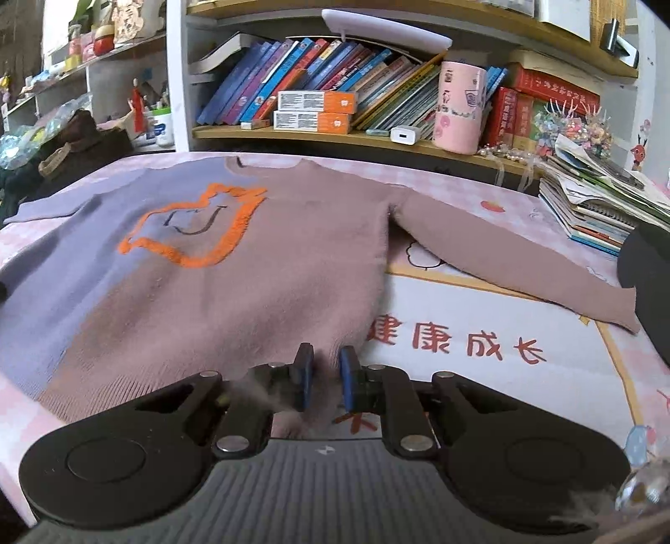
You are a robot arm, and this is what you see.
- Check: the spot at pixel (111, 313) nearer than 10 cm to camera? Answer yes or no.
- No.
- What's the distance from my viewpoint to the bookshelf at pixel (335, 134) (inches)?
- Around 21.3 in.
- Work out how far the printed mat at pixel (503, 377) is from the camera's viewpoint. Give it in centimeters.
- Around 16.7 cm.
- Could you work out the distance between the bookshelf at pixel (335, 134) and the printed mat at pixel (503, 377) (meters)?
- Around 0.509 m.
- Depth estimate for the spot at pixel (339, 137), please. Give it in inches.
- Around 21.3 in.
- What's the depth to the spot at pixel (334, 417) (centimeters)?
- Around 13.1 cm.
